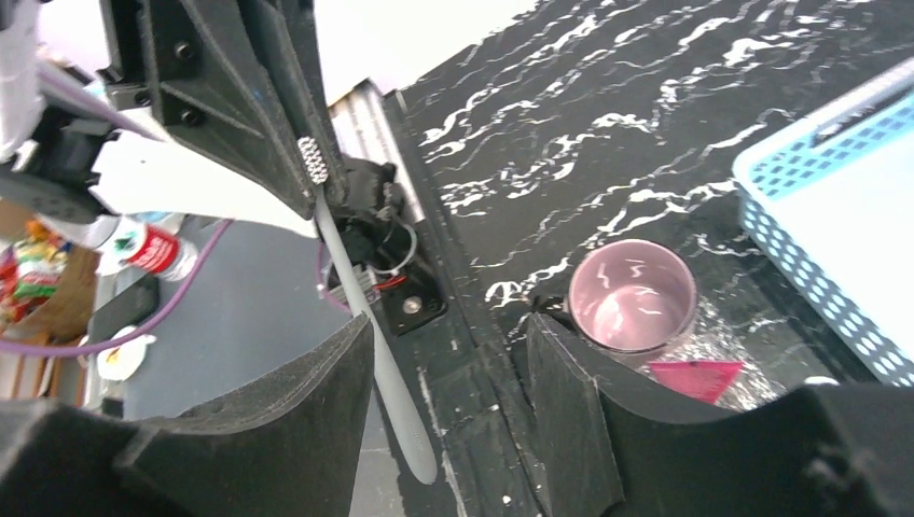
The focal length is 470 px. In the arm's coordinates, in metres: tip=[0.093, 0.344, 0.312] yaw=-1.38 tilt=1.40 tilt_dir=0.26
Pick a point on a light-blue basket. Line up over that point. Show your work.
Light-blue basket: at (827, 172)
Spot straight below the gripper: (591, 444)
Error right in the image ≈ 0.230 m
Error up in the image ≈ 0.196 m
Image right, in the arm's axes = (cos(yaw), sin(yaw)) = (cos(-1.38), sin(-1.38)) = (0.190, -0.982)
Image up, in the arm's axes = (-sin(yaw), cos(yaw)) = (0.982, 0.190)
Move = error right * image right + error up * image up = 0.230 * (0.190, -0.982) + 0.196 * (0.982, 0.190) = (0.236, -0.189) m
Target = tip + move = (0.093, 0.344) + (0.236, -0.189) = (0.329, 0.155) m
Length of the move = sqrt(0.236^2 + (-0.189)^2) = 0.302 m
Lined up before the move (within 0.02 m)? 0.302 >= 0.02, so no
